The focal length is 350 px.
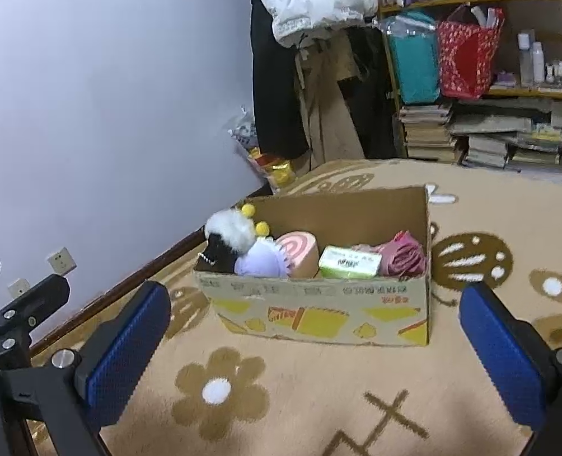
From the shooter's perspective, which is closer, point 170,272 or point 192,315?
point 192,315

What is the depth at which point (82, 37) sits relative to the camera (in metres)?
0.93

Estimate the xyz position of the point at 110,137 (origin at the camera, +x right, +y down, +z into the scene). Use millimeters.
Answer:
(-622, -304, 1107)

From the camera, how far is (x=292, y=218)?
1.487 ft

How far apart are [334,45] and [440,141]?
535 millimetres

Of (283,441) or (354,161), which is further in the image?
(354,161)

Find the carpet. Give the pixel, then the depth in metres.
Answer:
[466,410], 0.248 metres

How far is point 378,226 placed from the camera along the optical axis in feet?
1.36

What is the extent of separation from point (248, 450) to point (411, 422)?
0.502ft

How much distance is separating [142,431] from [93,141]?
3.430 ft

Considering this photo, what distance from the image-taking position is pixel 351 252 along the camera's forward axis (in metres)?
0.30

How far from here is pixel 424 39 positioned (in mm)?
917

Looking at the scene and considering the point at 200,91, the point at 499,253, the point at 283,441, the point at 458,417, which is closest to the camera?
the point at 458,417

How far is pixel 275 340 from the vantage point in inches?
15.60

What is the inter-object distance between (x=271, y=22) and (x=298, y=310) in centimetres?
107.0

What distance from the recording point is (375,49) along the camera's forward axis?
122.4 centimetres

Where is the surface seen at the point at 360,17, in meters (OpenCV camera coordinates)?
(0.230, -0.634, 0.880)

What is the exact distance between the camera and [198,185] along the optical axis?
1.39m

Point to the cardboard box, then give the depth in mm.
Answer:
(317, 306), 326 mm
